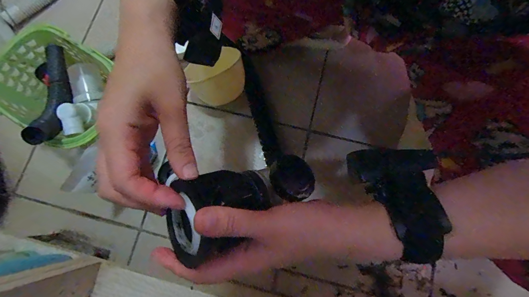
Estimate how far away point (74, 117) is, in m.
0.478
